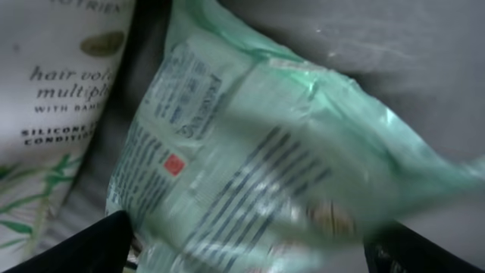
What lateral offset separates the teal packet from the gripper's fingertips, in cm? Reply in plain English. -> Lining my fingers up with the teal packet takes a sideways move of 1.0 cm right.
